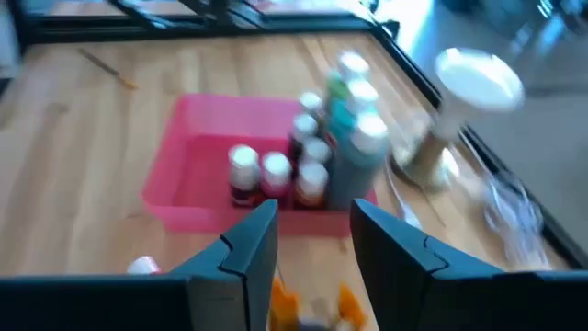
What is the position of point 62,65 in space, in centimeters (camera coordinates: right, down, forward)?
(-41.6, -17.8, 53.6)

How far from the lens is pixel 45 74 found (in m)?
0.516

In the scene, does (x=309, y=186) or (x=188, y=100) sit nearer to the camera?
(x=309, y=186)

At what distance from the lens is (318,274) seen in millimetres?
340

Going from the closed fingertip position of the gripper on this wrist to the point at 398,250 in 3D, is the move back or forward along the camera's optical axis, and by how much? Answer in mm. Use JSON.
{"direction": "back", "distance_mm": 40}

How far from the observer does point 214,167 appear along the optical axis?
42.3 centimetres

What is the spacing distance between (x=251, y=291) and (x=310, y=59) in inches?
24.47

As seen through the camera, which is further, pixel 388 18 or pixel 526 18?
pixel 526 18

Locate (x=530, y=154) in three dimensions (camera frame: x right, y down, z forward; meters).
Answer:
(1.459, -0.054, 1.809)

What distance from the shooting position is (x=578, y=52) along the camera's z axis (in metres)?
2.743

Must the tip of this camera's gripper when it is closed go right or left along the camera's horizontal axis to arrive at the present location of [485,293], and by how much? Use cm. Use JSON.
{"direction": "right", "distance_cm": 1.8}

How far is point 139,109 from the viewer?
0.481 metres

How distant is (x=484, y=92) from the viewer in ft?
1.037

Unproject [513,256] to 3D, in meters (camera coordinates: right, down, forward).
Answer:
(0.280, 0.118, 0.374)

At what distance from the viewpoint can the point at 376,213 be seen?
9.0cm

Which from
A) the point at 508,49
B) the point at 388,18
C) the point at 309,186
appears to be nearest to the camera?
the point at 309,186

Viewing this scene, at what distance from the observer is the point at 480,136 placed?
1.640 feet

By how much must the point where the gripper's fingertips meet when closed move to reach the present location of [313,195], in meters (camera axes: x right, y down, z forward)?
(0.012, 0.014, 0.205)

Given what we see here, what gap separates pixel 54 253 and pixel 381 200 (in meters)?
0.399

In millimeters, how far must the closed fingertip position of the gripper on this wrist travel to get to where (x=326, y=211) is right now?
231

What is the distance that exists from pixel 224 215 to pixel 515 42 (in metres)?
3.473

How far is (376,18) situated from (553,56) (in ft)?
9.677

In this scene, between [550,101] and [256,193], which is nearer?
[256,193]

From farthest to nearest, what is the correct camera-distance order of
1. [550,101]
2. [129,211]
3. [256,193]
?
1. [550,101]
2. [129,211]
3. [256,193]

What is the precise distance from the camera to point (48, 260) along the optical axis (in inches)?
12.56

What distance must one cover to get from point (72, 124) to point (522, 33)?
3.742 meters

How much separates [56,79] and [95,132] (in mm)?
165
